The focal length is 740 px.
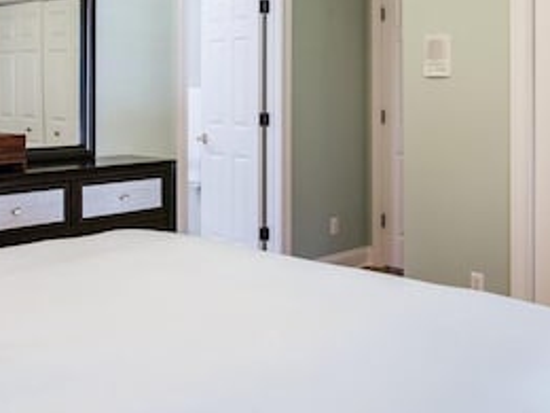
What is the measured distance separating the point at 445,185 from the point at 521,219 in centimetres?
44

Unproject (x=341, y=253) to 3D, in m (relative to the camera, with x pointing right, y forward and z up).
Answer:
(0.46, 5.01, -0.30)

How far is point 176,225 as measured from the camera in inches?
146

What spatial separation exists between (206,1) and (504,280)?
280 cm

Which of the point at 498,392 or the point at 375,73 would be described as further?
the point at 375,73

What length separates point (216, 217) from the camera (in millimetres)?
5108

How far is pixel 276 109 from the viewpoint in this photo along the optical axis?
4.57 m

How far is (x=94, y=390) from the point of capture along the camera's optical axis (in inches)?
46.8

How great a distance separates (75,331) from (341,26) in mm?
3741

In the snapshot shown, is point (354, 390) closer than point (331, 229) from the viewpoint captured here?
Yes

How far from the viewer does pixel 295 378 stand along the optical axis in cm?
121

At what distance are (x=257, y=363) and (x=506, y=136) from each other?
7.81ft

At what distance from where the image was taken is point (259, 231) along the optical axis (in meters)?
4.75

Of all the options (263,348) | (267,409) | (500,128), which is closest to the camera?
(267,409)

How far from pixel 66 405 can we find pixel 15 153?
2.29 m

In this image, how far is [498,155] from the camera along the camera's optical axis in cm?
335

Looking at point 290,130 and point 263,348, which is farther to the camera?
point 290,130

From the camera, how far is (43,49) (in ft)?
11.5

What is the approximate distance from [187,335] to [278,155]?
3.23m

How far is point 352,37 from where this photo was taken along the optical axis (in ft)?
16.1

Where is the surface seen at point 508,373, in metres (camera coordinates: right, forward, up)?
(0.38, 1.21, -0.27)

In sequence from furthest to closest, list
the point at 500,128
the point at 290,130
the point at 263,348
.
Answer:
the point at 290,130 > the point at 500,128 > the point at 263,348

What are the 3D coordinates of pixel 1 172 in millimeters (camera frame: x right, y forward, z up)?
(-1106, 3154, 154)
